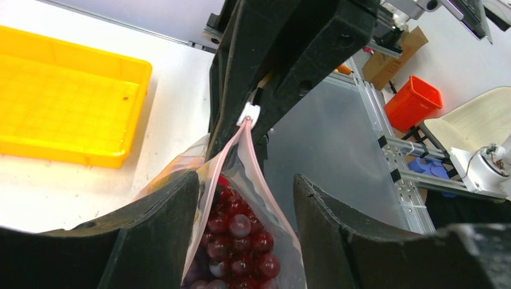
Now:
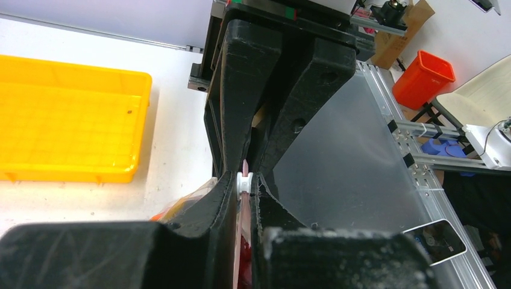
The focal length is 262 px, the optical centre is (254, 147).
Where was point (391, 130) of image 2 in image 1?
[381, 145]
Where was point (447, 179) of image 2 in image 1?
[430, 198]
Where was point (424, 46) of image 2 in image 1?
[416, 71]
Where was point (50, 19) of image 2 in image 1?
out of view
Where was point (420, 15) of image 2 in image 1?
[415, 42]
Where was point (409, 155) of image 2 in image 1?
[396, 170]
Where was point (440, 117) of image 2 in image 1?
[425, 141]
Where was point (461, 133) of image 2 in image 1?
[446, 155]
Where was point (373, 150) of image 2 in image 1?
[362, 163]
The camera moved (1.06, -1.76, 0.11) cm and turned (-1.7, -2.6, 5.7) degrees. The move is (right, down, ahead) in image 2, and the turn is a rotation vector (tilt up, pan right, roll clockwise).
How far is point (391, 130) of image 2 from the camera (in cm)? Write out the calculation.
Match in image 1: (381, 145)
Lens distortion: small
Without the rotation = (381, 145) rotated by (1.7, 2.6, -5.7) degrees = (395, 124)
Parallax in y = 124 - 130 = -6 px, too small to triangulate
Estimated depth ≈ 76.3 cm
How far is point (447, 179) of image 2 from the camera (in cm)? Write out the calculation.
Match in image 1: (430, 198)
Lens distortion: small
Without the rotation = (430, 198) rotated by (1.7, 2.6, -5.7) degrees = (451, 173)
Parallax in y = 173 - 179 = -6 px, too small to triangulate
Estimated depth ≈ 82.4 cm
